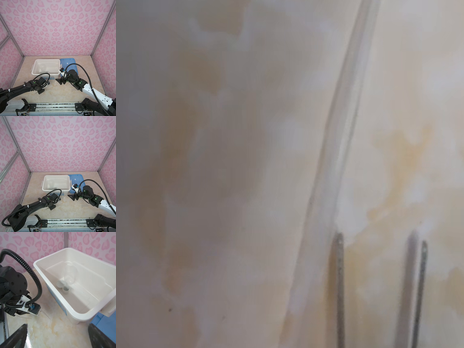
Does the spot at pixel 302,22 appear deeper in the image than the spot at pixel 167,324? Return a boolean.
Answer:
false
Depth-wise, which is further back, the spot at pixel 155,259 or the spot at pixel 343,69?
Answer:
the spot at pixel 155,259
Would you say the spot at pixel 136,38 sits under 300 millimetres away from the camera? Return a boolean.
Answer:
true
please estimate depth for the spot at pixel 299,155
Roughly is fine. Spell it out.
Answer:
one hundred two millimetres
